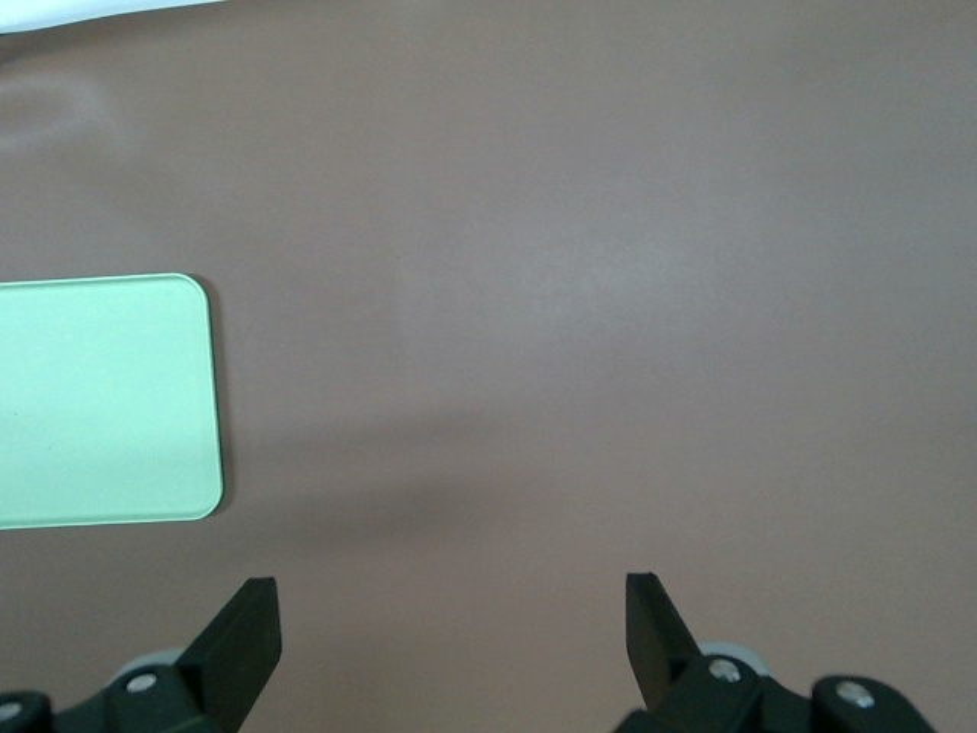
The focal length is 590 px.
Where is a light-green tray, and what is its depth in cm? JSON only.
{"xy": [110, 442], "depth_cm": 63.8}
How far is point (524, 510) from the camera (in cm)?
63.9
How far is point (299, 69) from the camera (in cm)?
61.5
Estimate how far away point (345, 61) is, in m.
0.613
